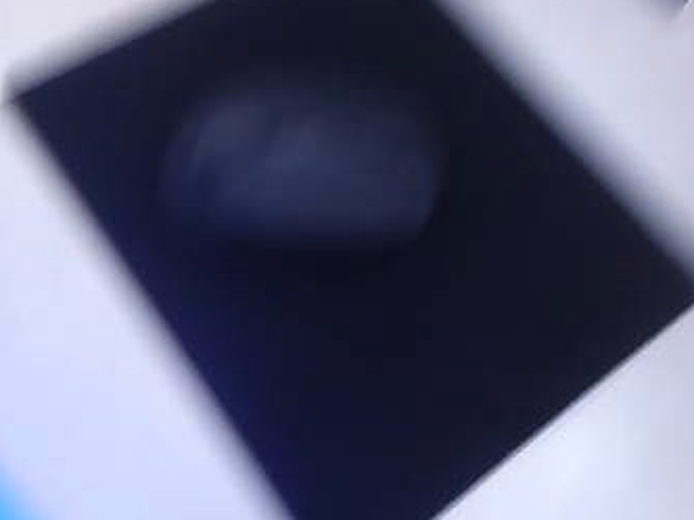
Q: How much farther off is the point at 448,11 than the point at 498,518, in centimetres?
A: 7.9
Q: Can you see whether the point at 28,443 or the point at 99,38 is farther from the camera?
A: point at 99,38
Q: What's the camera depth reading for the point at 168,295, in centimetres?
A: 34.1
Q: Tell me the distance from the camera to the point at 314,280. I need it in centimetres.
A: 34.6
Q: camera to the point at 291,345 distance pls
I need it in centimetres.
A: 33.7
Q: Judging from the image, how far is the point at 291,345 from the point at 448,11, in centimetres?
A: 16.2
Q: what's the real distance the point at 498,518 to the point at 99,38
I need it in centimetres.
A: 23.8
